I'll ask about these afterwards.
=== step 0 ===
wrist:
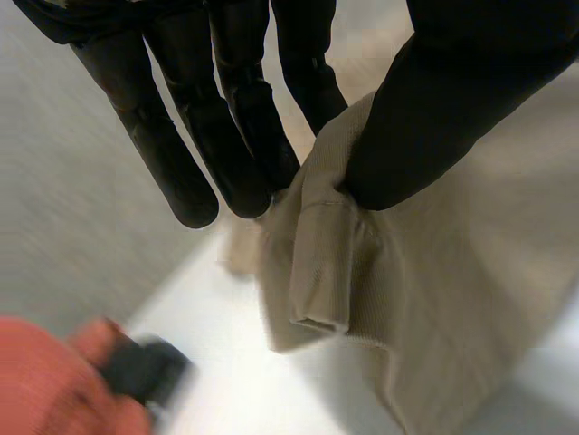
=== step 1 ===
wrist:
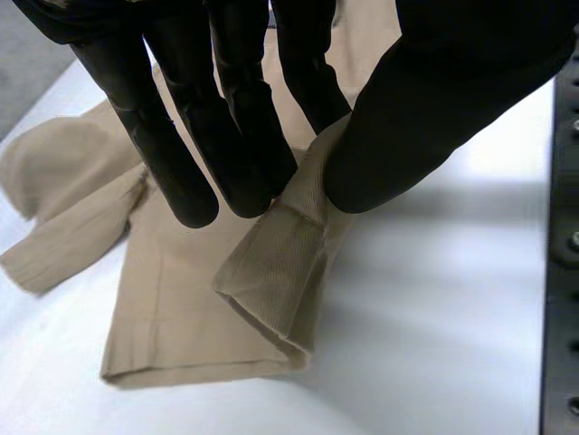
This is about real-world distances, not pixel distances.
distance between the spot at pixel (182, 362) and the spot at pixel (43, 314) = 17.4 cm.
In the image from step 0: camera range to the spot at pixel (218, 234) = 72.8 cm.
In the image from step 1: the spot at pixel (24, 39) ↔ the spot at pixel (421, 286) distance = 91.1 cm.
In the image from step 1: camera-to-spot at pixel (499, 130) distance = 27.8 cm.
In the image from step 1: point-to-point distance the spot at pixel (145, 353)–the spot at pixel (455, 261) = 24.6 cm.
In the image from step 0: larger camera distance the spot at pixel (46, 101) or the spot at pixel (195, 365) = The spot at pixel (46, 101).
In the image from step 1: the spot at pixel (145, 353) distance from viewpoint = 28.4 cm.
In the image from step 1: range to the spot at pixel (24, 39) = 73.2 cm.
